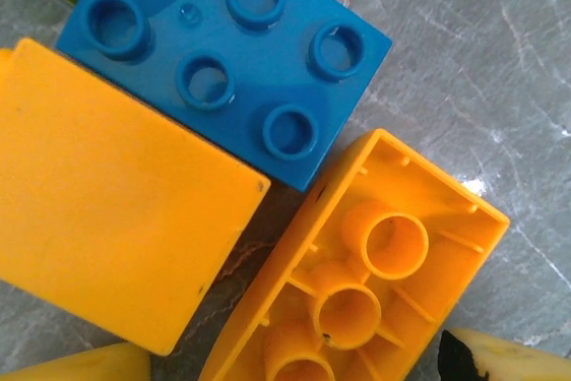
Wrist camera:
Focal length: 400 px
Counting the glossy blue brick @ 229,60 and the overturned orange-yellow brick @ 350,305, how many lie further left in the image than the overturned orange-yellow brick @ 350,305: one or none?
one

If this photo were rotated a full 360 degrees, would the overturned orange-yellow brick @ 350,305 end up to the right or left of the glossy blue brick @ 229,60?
right

